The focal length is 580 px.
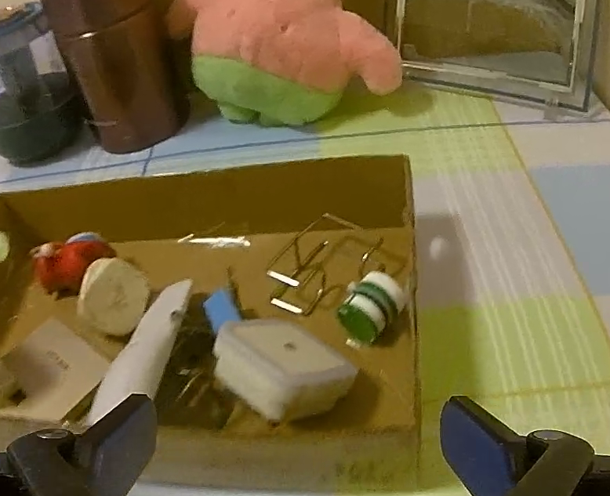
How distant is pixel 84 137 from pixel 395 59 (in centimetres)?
34.8

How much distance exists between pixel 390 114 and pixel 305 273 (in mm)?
219

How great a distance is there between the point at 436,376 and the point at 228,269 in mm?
171

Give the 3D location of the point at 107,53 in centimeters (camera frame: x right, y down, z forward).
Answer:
(-18.5, -18.4, 51.3)

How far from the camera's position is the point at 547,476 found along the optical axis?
7.7 cm

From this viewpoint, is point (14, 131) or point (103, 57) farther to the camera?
point (14, 131)

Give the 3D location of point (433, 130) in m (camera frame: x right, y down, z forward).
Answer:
(0.117, -0.107, 0.519)

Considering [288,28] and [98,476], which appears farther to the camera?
[288,28]

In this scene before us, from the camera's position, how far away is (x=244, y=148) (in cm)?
54.5

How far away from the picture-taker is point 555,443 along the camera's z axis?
0.285 ft

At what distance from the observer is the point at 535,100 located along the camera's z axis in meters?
0.522

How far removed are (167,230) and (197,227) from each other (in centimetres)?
2.5

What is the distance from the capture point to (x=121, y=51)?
51.6cm

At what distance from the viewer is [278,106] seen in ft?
1.721

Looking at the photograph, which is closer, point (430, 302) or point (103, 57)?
point (430, 302)

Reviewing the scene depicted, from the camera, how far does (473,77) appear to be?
54.6 cm

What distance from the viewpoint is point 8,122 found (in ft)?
1.820
